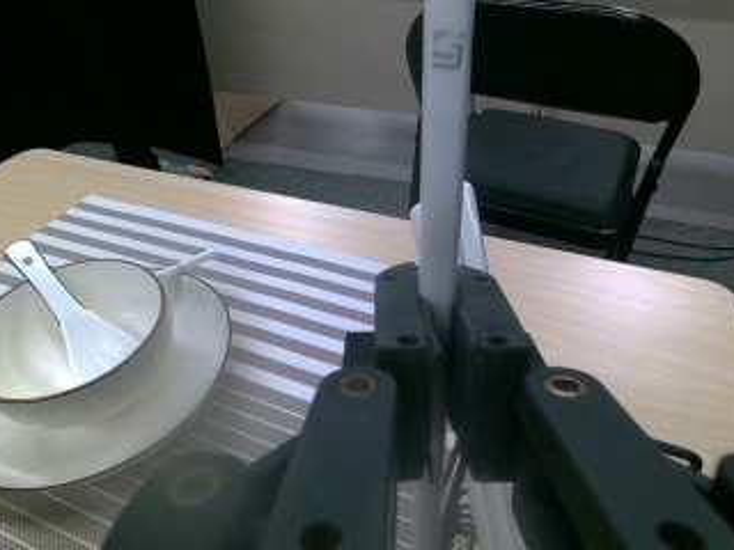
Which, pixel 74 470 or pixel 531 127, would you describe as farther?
pixel 531 127

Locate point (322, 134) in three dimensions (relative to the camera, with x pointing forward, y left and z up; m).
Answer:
(2.066, 0.182, 0.583)

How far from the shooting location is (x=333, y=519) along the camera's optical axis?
4.9 centimetres

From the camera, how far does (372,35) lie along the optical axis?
146.6 centimetres

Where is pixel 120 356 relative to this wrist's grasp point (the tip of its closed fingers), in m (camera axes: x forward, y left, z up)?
(0.220, 0.174, -0.047)

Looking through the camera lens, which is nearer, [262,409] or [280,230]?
[262,409]

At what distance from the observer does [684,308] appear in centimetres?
38.5

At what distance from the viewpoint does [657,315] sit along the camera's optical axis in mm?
381

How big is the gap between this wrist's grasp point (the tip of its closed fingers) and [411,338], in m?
0.03

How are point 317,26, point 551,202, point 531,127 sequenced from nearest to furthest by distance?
1. point 551,202
2. point 531,127
3. point 317,26

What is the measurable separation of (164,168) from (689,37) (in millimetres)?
1649

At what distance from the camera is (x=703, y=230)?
147.7 centimetres

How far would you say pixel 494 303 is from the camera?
0.289 ft

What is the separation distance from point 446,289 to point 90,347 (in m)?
0.31

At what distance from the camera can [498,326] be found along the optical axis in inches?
3.17

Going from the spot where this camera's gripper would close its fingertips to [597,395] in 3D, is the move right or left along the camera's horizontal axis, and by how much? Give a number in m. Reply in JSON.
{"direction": "right", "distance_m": 0.018}

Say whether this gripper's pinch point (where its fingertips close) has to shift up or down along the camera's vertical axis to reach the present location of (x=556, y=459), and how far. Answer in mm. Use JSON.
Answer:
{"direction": "down", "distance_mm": 17}

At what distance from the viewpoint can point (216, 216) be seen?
511 millimetres

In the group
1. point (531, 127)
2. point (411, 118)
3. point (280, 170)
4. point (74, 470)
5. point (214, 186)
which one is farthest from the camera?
point (411, 118)

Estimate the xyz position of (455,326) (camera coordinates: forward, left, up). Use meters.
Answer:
(0.091, -0.016, -0.009)

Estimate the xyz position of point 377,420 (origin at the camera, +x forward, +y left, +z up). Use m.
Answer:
(0.064, -0.001, -0.019)

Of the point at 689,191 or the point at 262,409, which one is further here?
the point at 689,191

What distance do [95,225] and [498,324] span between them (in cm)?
52.4

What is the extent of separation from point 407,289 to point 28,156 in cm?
70.0

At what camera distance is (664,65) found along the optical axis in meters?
0.65

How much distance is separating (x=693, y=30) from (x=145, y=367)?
1.44 metres

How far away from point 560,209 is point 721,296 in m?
0.51
